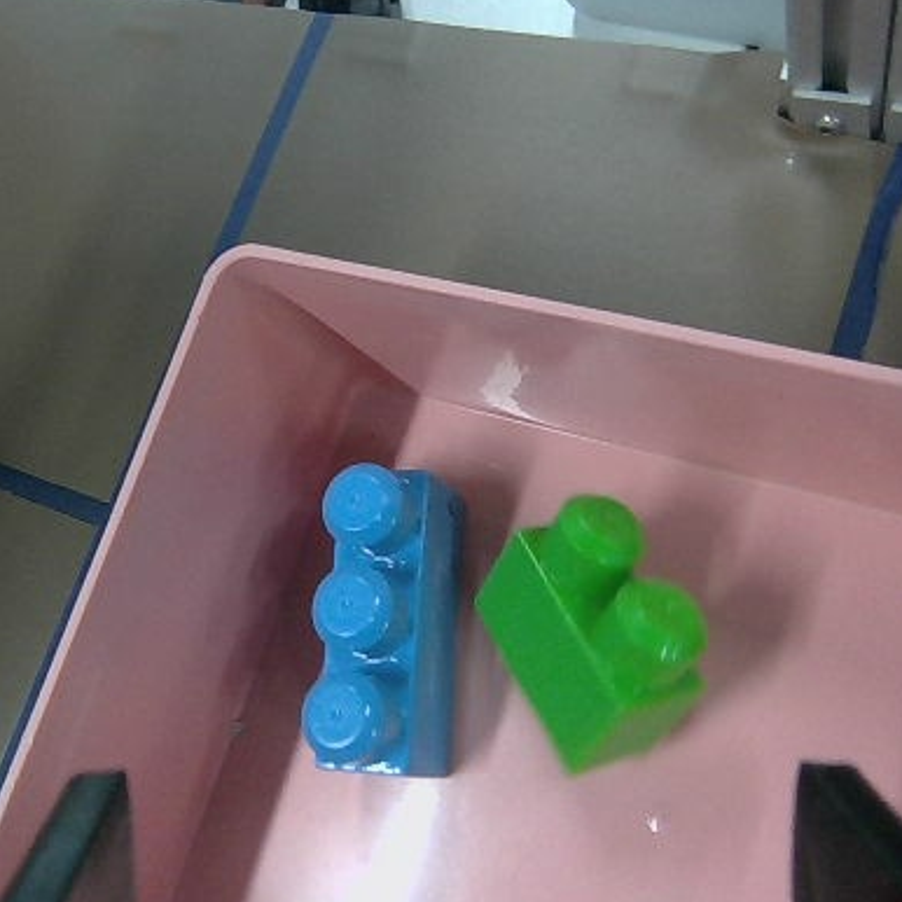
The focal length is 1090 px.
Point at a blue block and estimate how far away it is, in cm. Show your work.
Location: (379, 709)
Opposite edges: (374, 773), (393, 472)
Size in the image = √((393 − 374)² + (773 − 472)²) = 302 px
Physical size ≈ 9.1 cm
Distance = focal length × physical size ÷ size in the image = 1090 × 9.1 ÷ 302 = 32.8 cm
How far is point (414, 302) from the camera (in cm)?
31.4
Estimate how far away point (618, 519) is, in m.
0.320
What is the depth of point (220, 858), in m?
0.379
